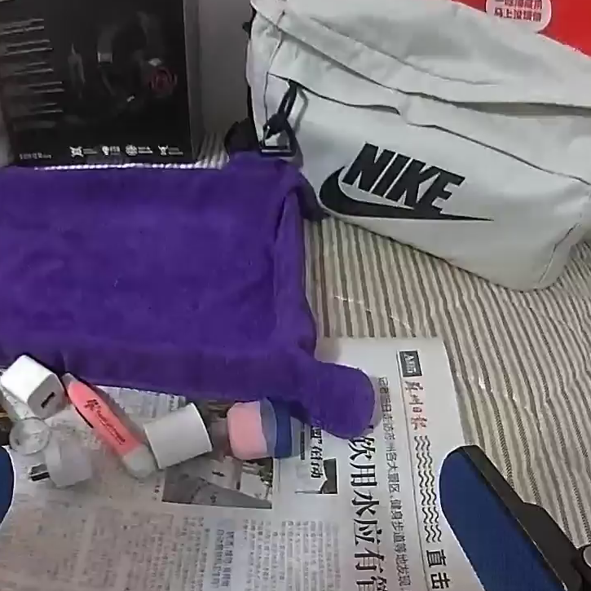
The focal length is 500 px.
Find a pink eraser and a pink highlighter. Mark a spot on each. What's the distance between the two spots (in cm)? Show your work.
Pink eraser: at (246, 438), depth ~ 26.9 cm
Pink highlighter: at (119, 438), depth ~ 27.5 cm
Gap across the image ~ 7.2 cm
Depth gap = 27.5 - 26.9 = 0.6 cm
Total distance = sqrt(gap across the image**2 + depth gap**2) = sqrt(7.2**2 + 0.6**2) = 7.2 cm
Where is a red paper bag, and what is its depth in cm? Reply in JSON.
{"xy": [581, 3], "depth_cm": 32.7}
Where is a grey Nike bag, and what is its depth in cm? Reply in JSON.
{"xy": [454, 132], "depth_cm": 32.7}
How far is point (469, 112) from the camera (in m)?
0.328
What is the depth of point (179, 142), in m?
0.500
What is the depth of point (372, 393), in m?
0.276
